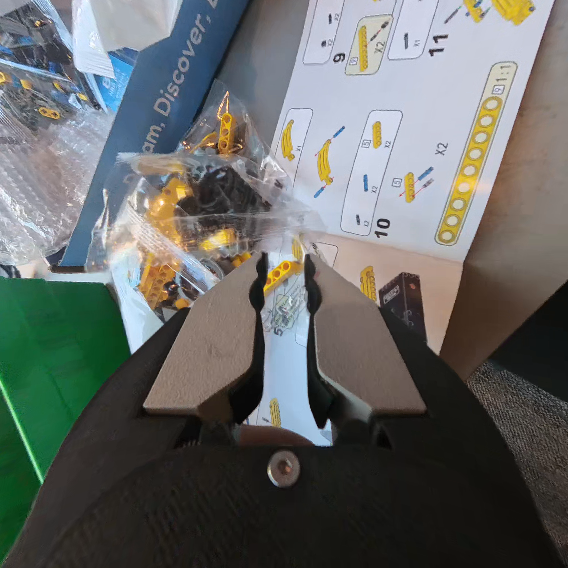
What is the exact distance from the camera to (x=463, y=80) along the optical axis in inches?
5.26

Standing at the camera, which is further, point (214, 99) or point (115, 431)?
point (214, 99)

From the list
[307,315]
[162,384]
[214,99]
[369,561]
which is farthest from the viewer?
[214,99]

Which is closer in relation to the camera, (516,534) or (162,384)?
(516,534)

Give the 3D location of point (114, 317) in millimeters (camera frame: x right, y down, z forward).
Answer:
(-167, 33, 265)

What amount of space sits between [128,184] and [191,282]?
8.1 cm

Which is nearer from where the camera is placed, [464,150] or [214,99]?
[464,150]

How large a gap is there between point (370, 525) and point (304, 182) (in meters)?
0.163

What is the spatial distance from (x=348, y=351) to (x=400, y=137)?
0.421ft

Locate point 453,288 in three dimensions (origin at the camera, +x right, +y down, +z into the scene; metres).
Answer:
(0.084, 0.002, 0.133)

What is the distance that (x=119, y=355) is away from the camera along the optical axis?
0.792 ft

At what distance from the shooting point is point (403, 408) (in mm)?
64

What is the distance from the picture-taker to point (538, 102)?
12.5cm

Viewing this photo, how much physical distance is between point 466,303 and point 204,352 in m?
0.138

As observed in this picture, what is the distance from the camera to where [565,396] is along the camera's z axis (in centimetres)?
24.3

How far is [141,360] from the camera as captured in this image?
7.6 centimetres

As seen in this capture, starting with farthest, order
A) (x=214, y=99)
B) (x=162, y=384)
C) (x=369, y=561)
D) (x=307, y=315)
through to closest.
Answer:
(x=214, y=99) > (x=307, y=315) > (x=162, y=384) > (x=369, y=561)

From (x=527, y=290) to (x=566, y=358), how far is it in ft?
0.529

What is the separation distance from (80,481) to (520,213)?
7.41 inches

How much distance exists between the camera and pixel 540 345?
0.236 meters

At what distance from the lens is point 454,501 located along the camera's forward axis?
46 mm

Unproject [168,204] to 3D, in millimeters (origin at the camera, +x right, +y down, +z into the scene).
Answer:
(-70, -48, 162)

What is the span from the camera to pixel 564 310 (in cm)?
21.7
